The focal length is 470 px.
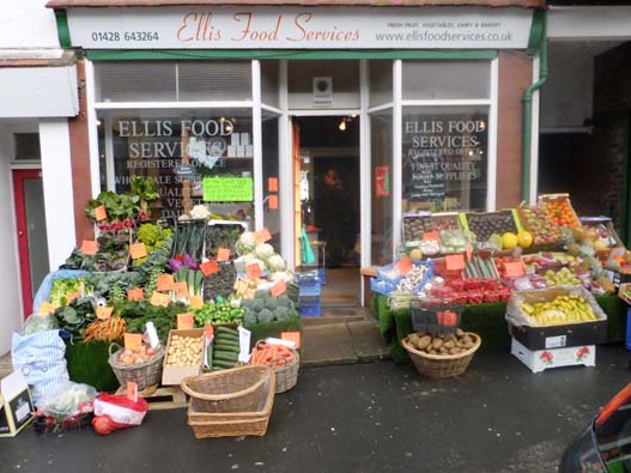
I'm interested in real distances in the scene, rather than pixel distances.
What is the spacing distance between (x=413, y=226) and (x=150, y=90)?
3692 mm

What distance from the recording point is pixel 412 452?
3.35 m

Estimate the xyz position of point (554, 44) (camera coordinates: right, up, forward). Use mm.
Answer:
(3434, 2750, 6872)

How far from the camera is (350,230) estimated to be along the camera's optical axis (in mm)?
8023

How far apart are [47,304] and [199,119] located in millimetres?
2811

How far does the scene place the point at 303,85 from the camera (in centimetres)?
658

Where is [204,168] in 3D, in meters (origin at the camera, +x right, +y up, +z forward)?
(-1.43, 0.88, 6.01)

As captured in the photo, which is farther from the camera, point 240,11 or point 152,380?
point 240,11

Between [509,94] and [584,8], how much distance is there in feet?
4.22

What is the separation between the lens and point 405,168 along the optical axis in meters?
6.17

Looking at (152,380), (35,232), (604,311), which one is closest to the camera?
(152,380)

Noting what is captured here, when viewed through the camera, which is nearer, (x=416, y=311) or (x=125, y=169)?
(x=416, y=311)

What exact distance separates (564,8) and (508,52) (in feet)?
2.53

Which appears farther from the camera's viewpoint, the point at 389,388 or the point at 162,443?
the point at 389,388

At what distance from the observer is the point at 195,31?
552 centimetres

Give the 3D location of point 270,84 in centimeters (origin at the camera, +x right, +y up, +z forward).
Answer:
(-60, 201, 620)

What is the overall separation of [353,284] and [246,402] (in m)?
3.83

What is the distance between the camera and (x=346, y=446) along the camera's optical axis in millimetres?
3441

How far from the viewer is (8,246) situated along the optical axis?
5.75m

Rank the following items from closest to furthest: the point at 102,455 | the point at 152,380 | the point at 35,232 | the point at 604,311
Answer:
1. the point at 102,455
2. the point at 152,380
3. the point at 604,311
4. the point at 35,232

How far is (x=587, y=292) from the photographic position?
16.1 ft

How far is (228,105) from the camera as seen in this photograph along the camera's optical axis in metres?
5.83

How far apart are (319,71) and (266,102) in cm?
99
